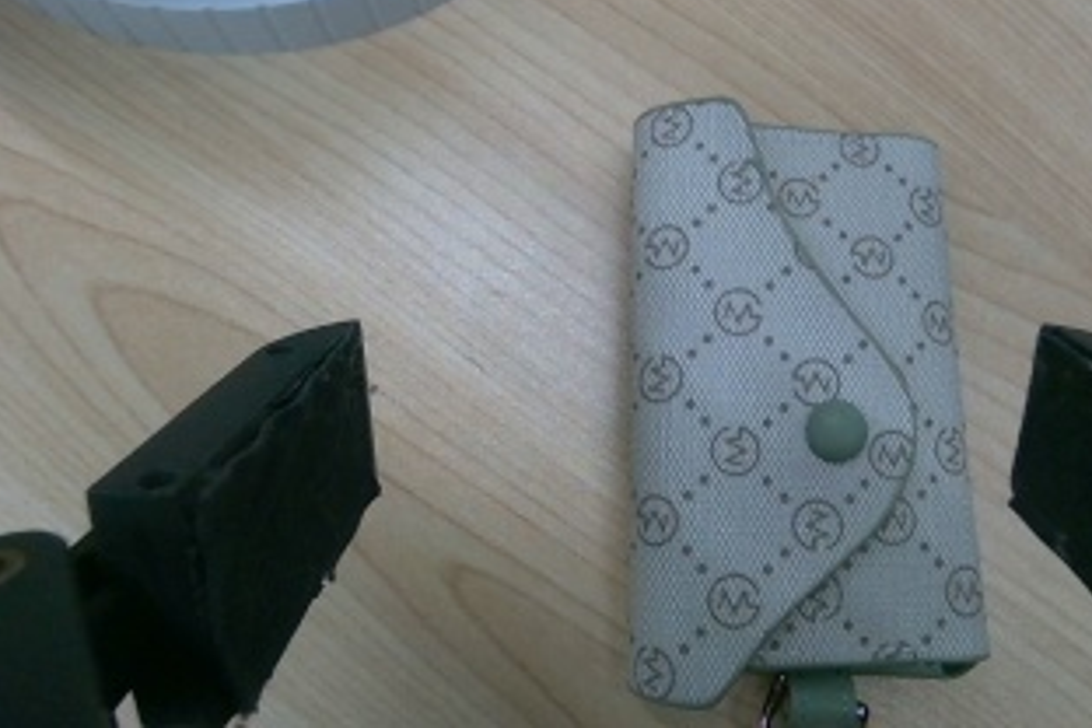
From the image, the width of the grey monogrammed key pouch located at (803, 540) is estimated at 6.0 centimeters.
In real life, the grey monogrammed key pouch located at (803, 540) is about 10.0 centimeters long.
